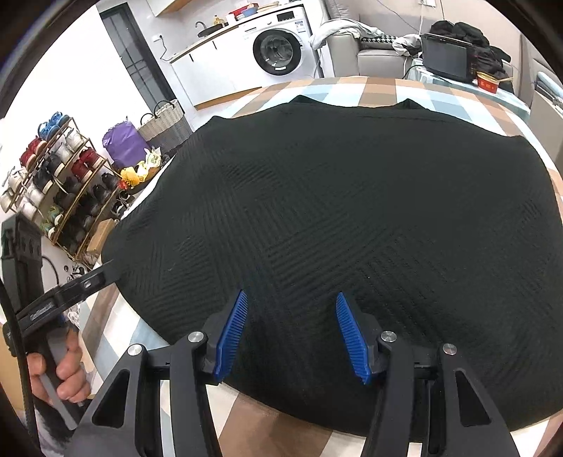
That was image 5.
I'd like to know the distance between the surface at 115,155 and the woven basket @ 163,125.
42.3 cm
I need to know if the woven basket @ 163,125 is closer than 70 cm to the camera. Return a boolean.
false
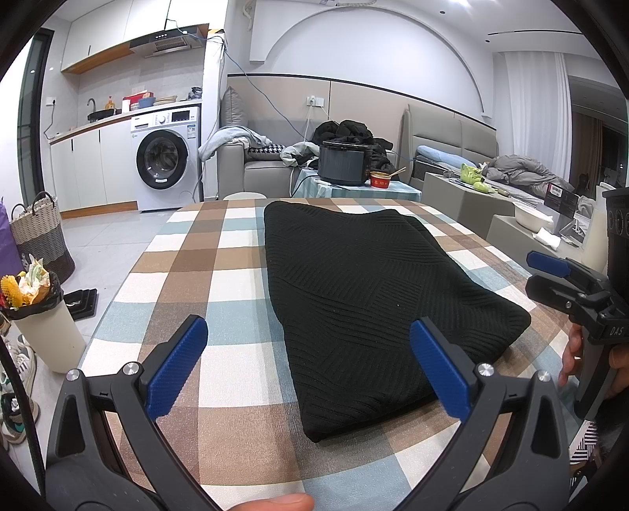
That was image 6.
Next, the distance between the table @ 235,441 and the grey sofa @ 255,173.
194.4 cm
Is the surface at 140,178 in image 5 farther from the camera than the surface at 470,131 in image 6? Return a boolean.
false
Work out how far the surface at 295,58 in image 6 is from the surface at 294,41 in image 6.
26.5 cm
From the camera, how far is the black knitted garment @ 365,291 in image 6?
29.3 cm
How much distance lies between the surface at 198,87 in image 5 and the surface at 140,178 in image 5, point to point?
232.0 cm
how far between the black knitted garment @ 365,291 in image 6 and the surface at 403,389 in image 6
14.3 cm
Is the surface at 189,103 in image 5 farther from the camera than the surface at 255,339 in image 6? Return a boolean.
true
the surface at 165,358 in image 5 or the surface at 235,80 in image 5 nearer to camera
the surface at 165,358 in image 5
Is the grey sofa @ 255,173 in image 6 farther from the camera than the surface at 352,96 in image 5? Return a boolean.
true
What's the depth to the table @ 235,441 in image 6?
13.7 cm
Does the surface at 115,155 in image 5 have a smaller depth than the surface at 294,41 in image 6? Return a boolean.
true
